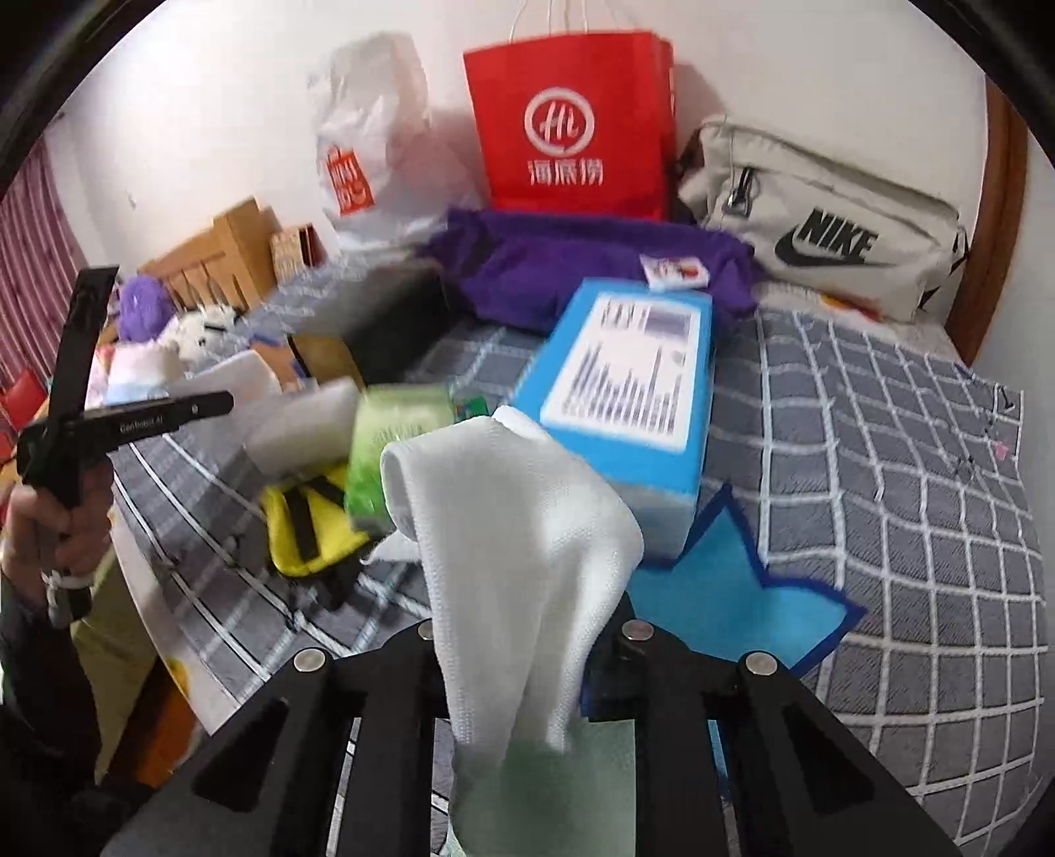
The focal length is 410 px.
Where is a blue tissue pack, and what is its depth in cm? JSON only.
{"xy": [620, 382], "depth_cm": 18.3}
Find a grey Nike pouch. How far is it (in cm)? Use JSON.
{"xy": [841, 230], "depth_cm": 28.3}
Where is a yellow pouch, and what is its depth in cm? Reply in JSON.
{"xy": [309, 531], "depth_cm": 19.8}
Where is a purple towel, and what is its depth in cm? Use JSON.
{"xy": [518, 269], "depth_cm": 39.5}
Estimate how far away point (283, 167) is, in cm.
62.2
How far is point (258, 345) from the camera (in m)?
0.382
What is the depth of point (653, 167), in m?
0.355
